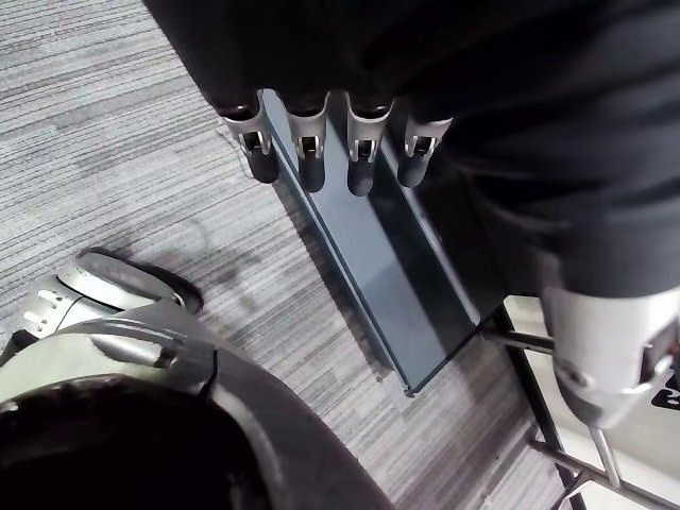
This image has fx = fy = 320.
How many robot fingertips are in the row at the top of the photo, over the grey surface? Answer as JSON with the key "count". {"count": 4}
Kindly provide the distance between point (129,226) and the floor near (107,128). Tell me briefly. Looks like 0.163 metres.
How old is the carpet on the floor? The photo can't show how old the carpet is.
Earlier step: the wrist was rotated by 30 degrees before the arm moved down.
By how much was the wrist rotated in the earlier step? The wrist was rotated by 30 degrees.
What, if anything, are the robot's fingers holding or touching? The fingers are over a grey, flat-surfaced object, but I can't tell whether they are touching or holding it.
